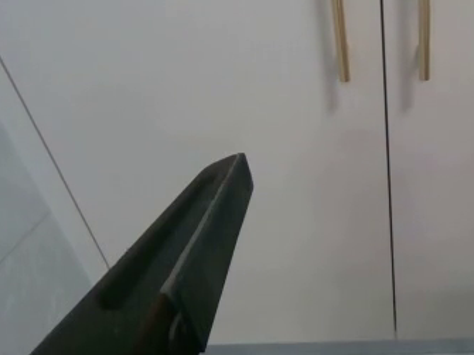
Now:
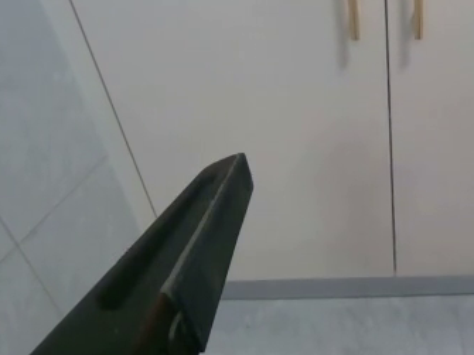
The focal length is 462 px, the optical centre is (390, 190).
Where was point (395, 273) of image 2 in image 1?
[394, 335]
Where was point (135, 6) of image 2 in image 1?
[68, 39]
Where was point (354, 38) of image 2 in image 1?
[344, 80]
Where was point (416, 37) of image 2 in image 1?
[422, 78]
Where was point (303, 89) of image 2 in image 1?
[282, 137]
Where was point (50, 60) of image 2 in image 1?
out of view
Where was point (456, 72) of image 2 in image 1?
[469, 116]
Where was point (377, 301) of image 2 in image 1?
out of view
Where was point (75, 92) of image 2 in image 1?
[2, 142]
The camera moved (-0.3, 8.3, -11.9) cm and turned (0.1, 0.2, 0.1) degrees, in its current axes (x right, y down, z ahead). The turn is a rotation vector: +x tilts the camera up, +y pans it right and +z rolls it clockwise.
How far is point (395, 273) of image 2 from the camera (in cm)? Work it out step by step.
Same point in image 1: (394, 335)
Lens distortion: small
Corrected for the turn = (394, 335) rotated by (-0.1, -0.2, -0.1) degrees = (393, 336)
Disparity in y = 336 - 273 = 63 px
Pixels from centre = 336 - 190 = 146 px
Depth = (focal length * move down - pixels from centre * move ahead) / disparity = (462 * 8.3 - 146 * (-11.9)) / 63 = (3834.6 - (-1737.4)) / 63 = 5572 / 63 = 88.4 cm
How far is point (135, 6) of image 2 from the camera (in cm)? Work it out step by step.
Same point in image 1: (68, 39)
Lens distortion: too large to triangulate
Depth ~ 57.8 cm
